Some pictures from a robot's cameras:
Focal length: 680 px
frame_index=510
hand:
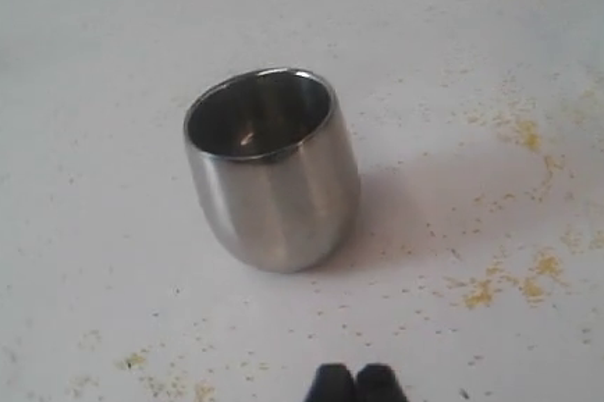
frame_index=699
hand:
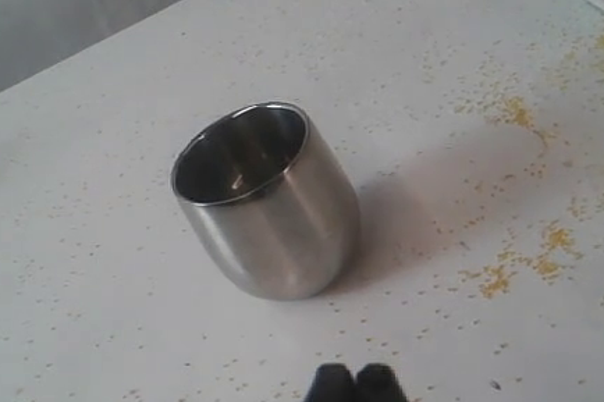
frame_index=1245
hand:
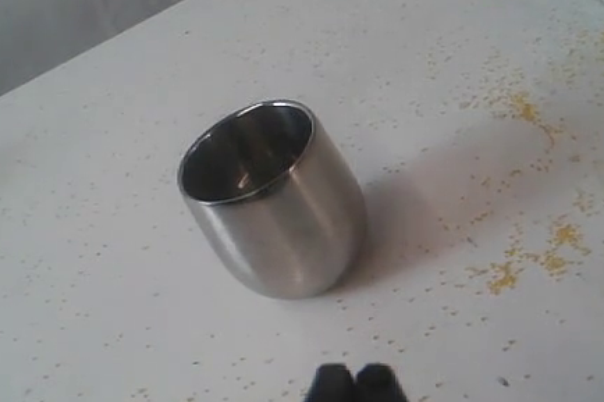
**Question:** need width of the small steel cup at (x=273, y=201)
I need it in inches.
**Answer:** 3 inches.

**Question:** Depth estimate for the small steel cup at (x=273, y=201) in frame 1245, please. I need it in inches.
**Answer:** 11 inches.

